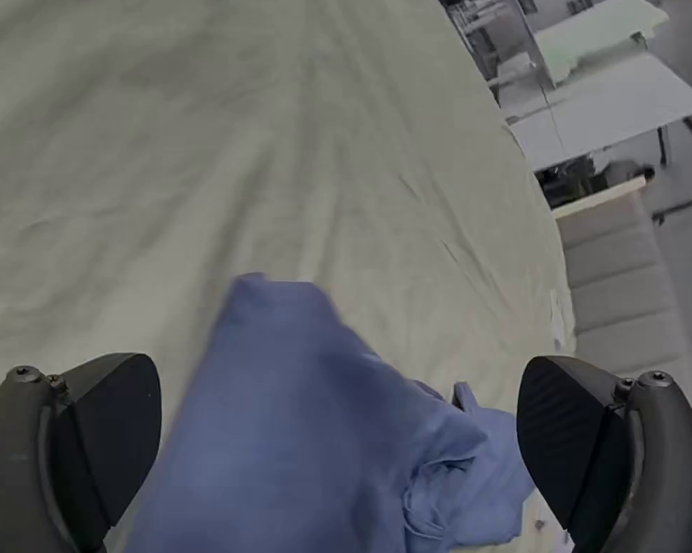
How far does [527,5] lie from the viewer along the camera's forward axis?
3054 mm

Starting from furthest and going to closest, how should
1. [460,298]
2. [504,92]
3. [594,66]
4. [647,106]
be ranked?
[504,92] > [594,66] > [647,106] > [460,298]

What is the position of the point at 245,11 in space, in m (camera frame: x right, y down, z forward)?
(-0.059, -0.148, 0.187)

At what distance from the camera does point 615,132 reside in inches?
100.97

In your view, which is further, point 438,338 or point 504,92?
point 504,92

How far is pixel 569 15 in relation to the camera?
421.6 cm

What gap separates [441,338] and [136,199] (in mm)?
267

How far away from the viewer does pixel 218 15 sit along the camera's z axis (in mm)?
169

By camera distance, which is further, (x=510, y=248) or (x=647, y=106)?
(x=647, y=106)

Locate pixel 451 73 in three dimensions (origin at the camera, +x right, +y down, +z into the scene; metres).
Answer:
(0.172, -0.315, 0.561)

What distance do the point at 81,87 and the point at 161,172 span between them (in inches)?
1.78

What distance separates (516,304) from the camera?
603mm

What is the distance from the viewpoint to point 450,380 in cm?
34.0

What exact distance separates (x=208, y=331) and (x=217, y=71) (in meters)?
0.121

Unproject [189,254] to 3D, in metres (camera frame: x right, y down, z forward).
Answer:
(-0.060, -0.007, 0.148)

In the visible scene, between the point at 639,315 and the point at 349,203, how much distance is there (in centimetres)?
116.7

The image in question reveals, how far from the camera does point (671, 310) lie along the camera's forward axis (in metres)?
0.943

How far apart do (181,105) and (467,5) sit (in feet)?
13.771

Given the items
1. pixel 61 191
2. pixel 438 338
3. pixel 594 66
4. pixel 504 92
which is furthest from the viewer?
pixel 504 92

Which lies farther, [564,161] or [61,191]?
[564,161]

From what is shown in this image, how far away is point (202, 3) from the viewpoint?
0.161 metres

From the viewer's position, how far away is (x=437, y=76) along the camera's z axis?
19.13 inches

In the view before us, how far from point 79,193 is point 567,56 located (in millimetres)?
4509
